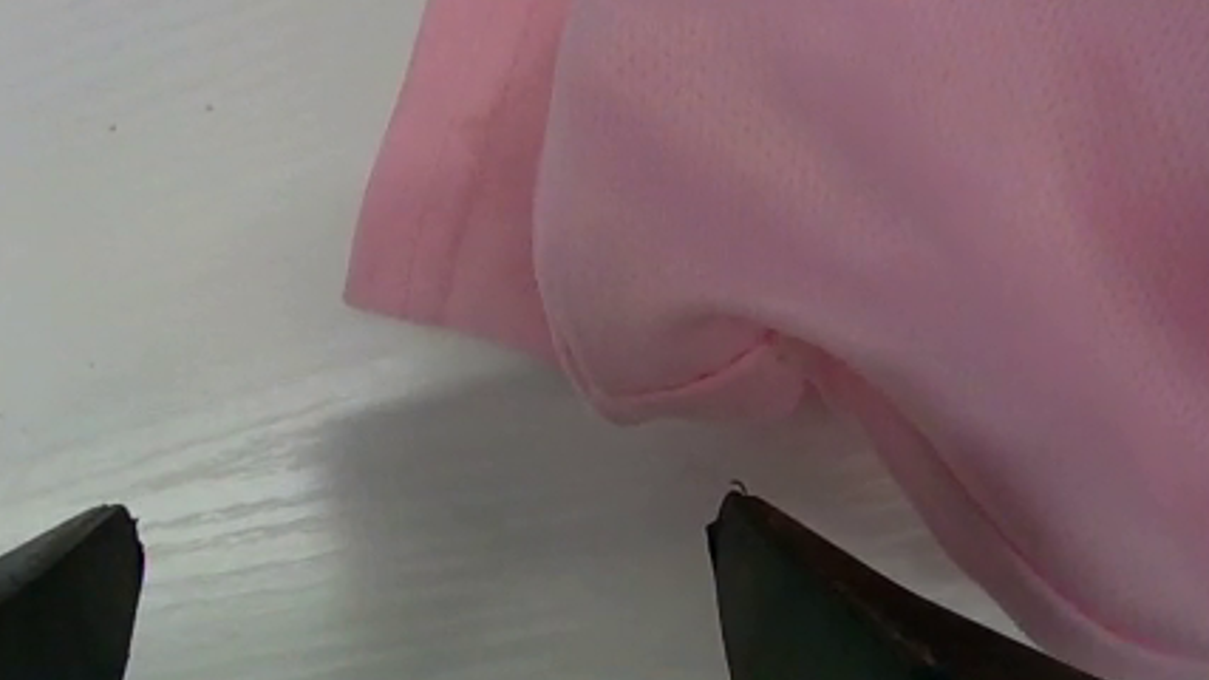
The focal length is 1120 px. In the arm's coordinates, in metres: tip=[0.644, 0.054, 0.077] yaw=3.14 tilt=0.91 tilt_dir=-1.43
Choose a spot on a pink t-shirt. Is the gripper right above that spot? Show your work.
Pink t-shirt: pixel (941, 114)
Going straight down, the gripper lands at: (478, 500)
Offset right in the picture ≈ 0.058 m
Offset up in the picture ≈ 0.041 m
Picture right, in the arm's axes = (cos(yaw), sin(yaw)) = (cos(3.14), sin(3.14)) = (-1.000, 0.002)
Picture up, in the arm's axes = (-sin(yaw), cos(yaw)) = (-0.002, -1.000)
Move = offset right × picture right + offset up × picture up = 0.058 × (-1.000, 0.002) + 0.041 × (-0.002, -1.000) = (-0.058, -0.041) m
Goal = tip + move = (0.644, 0.054) + (-0.058, -0.041) = (0.586, 0.013) m
Distance to move = √((-0.058)² + (-0.041)²) = 0.071 m
Lined up (within 0.02 m)? 0.071 ≥ 0.02, so no
